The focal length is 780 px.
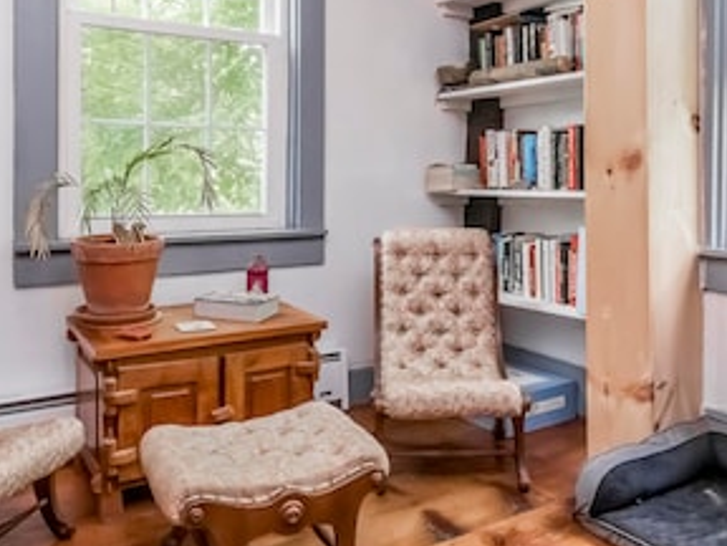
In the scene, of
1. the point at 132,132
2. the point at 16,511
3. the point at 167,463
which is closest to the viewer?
the point at 167,463

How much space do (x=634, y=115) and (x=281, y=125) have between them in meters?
1.45

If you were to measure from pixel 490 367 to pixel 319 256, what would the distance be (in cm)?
89

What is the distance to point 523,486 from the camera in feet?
8.55

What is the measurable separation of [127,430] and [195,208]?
101 centimetres

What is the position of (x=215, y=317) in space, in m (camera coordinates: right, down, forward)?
(-0.52, 0.15, 2.78)

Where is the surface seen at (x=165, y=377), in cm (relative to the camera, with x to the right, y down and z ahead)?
(-62, 32, 251)

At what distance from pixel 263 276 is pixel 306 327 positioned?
38 cm

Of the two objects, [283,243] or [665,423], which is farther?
[283,243]

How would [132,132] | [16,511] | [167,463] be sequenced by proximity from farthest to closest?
1. [132,132]
2. [16,511]
3. [167,463]

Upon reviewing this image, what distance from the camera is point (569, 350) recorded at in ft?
11.3

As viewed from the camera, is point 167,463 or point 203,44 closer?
point 167,463

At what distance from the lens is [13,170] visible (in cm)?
273

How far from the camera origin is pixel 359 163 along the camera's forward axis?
11.3 ft

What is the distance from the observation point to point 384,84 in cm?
347

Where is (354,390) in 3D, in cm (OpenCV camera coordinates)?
(-3, 51, 348)

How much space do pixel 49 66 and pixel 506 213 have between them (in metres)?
2.05

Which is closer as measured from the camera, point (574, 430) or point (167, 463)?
point (167, 463)

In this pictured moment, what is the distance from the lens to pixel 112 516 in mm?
2471

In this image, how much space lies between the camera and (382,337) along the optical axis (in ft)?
9.81

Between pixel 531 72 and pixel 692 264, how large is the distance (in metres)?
1.01

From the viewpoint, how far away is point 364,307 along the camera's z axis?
11.5ft

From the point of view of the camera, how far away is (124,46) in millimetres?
2957
